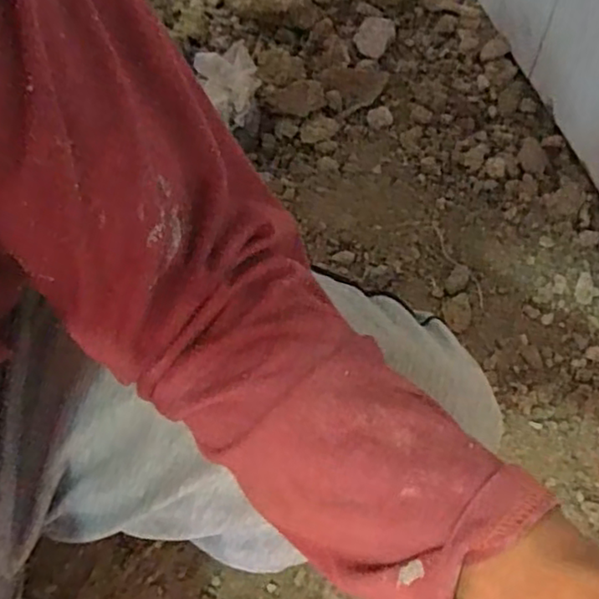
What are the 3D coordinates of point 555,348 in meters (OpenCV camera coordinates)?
(0.268, 0.051, 0.673)

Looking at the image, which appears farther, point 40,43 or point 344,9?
point 344,9

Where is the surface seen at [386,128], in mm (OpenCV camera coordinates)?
(106, -205, 798)

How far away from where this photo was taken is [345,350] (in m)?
0.281

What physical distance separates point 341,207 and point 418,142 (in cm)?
12.5

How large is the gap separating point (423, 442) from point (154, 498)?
0.656ft

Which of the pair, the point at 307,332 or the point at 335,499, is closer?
the point at 335,499

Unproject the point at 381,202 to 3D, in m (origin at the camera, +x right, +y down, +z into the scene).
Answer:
(0.094, -0.109, 0.751)

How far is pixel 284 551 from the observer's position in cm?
37.9

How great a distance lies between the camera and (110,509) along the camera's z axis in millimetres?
412

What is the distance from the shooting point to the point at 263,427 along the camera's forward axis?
269 millimetres

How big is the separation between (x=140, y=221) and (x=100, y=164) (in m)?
0.026

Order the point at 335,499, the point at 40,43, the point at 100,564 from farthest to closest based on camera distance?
the point at 100,564
the point at 335,499
the point at 40,43

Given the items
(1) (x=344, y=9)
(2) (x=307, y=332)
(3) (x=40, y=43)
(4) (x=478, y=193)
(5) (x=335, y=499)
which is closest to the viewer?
(3) (x=40, y=43)

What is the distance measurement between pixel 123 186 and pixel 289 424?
10.8 cm

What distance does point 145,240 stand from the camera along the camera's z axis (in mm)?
257

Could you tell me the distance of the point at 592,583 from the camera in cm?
19.9

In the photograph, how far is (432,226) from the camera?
734mm

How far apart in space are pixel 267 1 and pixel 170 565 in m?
0.693

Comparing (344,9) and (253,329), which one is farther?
(344,9)

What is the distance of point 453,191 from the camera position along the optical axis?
750mm

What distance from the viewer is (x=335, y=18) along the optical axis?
34.04 inches

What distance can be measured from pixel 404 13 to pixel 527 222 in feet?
1.107
